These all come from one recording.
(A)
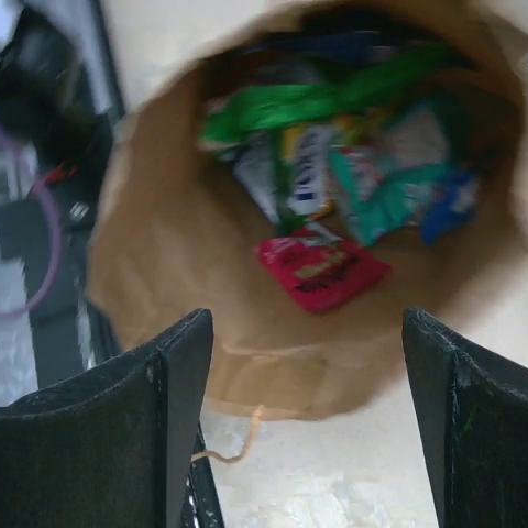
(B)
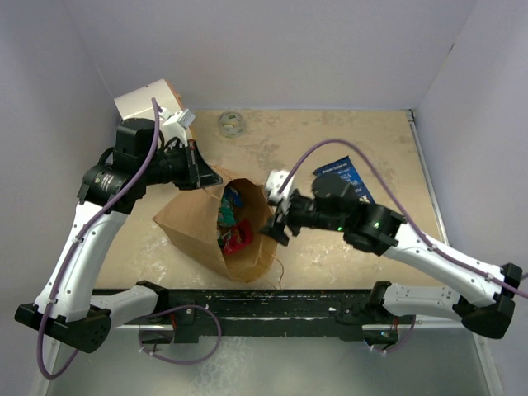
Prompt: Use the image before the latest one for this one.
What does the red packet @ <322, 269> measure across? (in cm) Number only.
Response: 7.4

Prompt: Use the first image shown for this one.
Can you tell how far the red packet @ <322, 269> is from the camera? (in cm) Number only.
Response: 38.2

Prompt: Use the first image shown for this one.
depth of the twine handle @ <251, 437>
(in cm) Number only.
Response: 39.4

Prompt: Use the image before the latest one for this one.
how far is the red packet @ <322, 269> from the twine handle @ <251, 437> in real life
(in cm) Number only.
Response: 16.6

